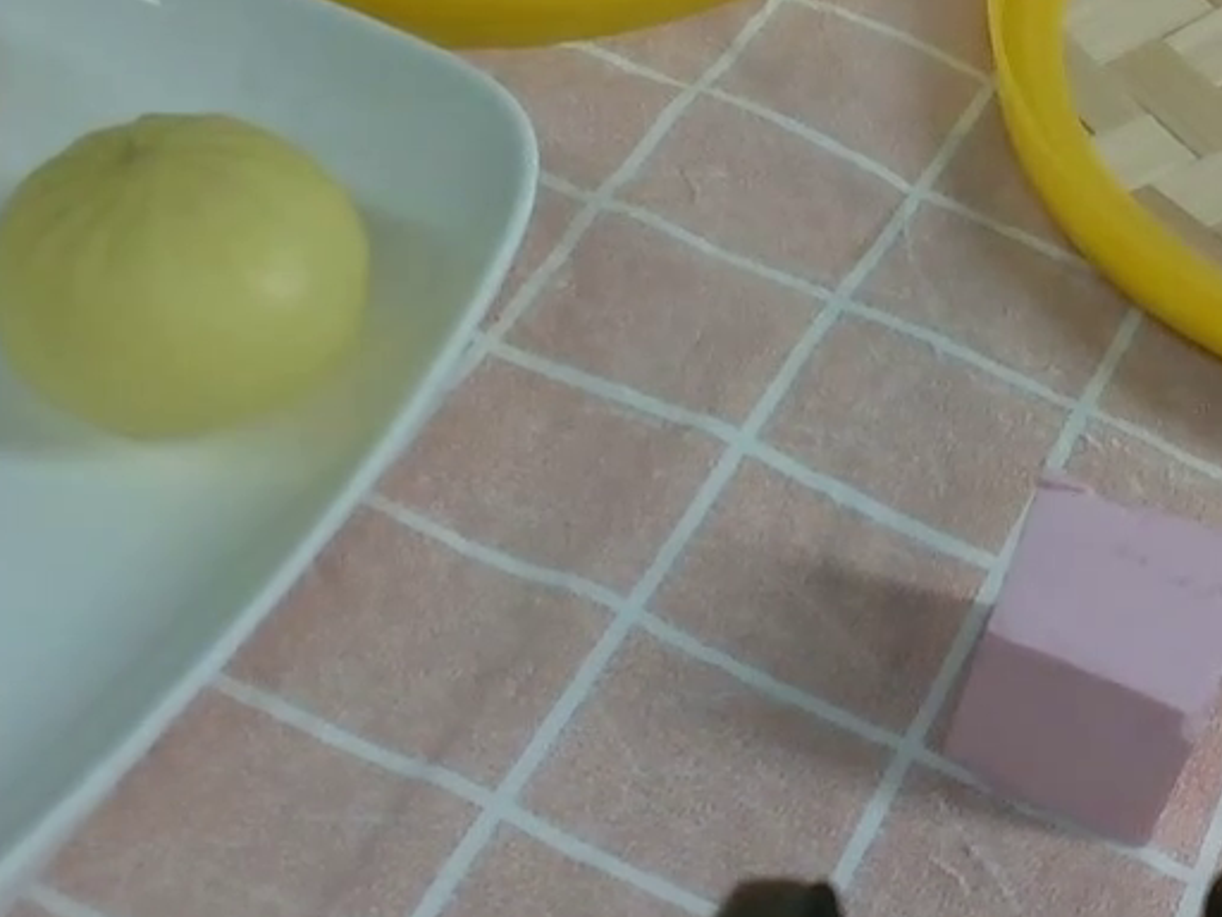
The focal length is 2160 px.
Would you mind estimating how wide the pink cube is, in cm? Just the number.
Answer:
3.3
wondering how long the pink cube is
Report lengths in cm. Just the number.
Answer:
4.7
